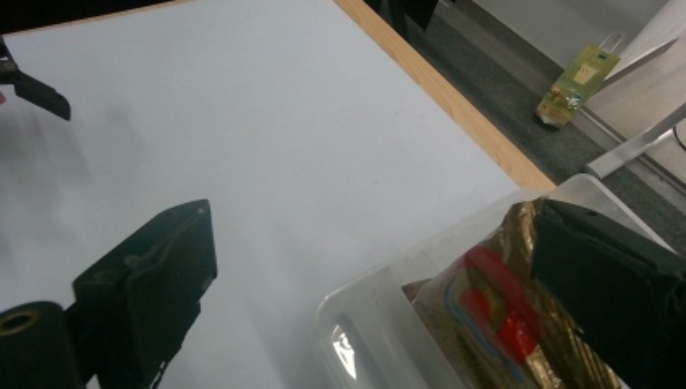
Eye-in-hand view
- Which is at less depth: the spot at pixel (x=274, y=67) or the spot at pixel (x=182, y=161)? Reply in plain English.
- In the comparison between the spot at pixel (x=274, y=67) and the spot at pixel (x=182, y=161), the closer to the camera is the spot at pixel (x=182, y=161).
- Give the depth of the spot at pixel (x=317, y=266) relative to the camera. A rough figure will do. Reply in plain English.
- From the viewpoint of this photo, the spot at pixel (x=317, y=266) is 298 mm away.
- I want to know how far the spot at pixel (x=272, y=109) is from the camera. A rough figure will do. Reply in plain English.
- The range from the camera to the spot at pixel (x=272, y=109) is 382 mm.
